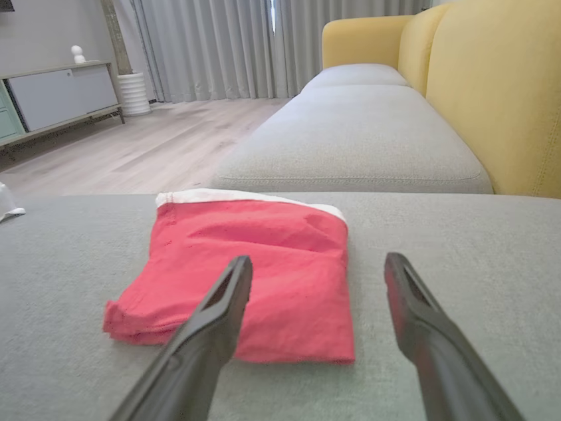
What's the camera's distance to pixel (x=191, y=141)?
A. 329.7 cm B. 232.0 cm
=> B
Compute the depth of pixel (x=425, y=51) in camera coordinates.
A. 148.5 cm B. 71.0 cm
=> A
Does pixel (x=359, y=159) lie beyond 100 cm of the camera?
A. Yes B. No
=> B
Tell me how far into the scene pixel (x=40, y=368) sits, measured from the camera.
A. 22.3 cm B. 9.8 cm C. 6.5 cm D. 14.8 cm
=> A
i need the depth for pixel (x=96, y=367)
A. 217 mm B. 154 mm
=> A
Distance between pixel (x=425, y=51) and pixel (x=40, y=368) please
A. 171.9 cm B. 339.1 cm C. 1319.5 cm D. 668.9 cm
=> A
